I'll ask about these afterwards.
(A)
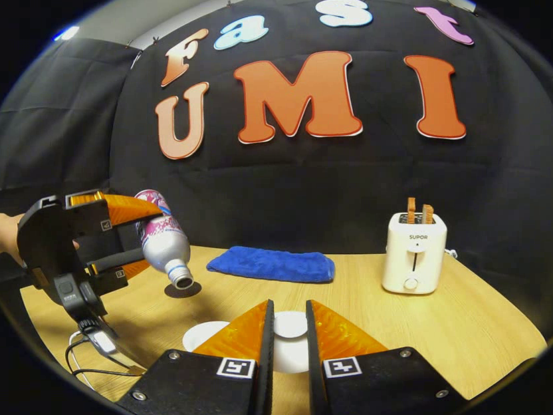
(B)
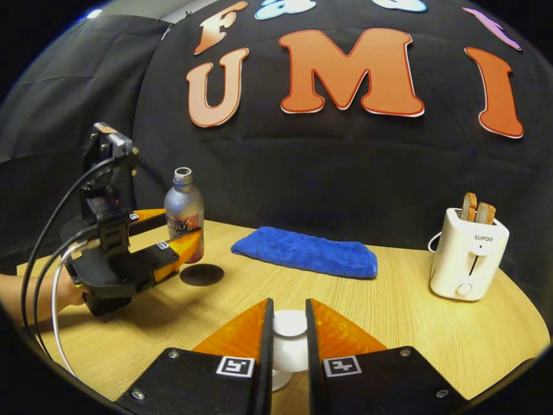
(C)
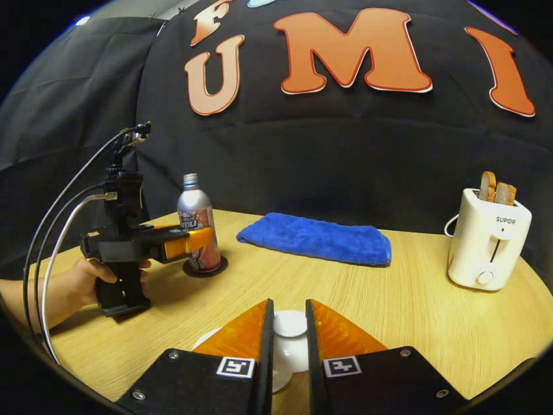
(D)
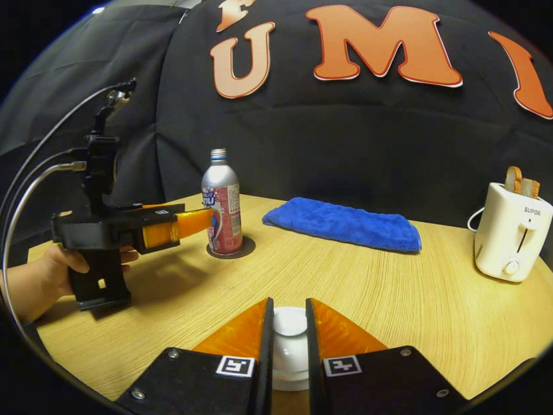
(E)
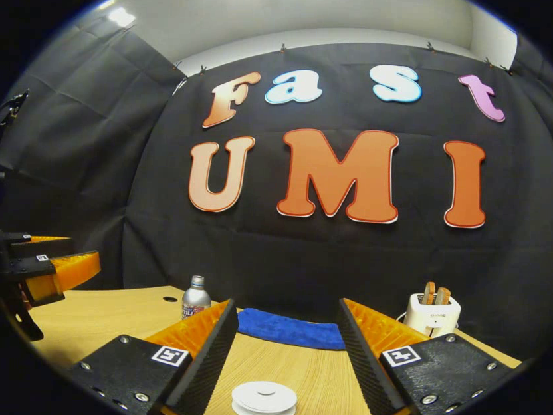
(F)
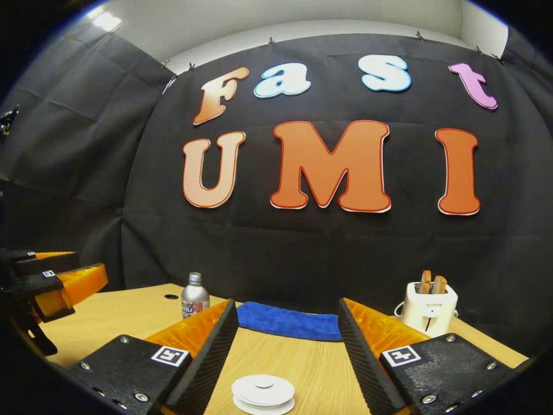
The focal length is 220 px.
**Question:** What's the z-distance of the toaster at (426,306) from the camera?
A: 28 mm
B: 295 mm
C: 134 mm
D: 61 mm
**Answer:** B

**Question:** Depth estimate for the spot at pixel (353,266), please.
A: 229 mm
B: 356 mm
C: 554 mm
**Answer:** C

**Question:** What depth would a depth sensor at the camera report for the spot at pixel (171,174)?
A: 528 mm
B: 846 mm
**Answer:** B

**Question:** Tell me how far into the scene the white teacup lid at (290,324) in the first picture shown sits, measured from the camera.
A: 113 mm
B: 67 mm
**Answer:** A

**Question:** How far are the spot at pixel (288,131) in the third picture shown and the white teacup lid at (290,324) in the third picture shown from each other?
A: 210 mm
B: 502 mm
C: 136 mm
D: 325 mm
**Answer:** B

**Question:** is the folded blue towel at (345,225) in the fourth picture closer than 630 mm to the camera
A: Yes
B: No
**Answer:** A

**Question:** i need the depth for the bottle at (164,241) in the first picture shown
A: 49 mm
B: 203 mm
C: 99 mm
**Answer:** B

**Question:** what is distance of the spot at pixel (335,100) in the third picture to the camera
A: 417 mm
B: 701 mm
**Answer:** A

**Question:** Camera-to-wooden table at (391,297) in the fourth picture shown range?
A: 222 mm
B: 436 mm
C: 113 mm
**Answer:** A

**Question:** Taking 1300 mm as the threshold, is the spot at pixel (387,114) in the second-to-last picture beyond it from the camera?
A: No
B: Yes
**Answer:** A

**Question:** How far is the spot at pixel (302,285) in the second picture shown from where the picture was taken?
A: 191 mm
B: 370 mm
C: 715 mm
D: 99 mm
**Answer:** B

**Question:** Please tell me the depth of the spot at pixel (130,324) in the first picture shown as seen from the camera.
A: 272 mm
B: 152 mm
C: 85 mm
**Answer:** A

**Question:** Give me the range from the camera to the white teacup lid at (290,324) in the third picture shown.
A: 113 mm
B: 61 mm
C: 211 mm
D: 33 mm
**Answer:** A

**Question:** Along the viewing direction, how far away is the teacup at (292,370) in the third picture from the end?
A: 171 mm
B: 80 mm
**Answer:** B

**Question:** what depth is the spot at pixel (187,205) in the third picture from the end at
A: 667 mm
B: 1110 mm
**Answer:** A

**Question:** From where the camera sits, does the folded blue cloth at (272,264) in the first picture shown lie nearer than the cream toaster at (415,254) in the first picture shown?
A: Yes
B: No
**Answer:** B

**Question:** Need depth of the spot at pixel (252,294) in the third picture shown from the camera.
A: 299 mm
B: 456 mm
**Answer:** A

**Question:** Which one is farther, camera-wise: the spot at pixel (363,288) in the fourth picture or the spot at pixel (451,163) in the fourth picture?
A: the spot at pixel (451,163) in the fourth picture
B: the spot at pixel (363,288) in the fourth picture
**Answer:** A

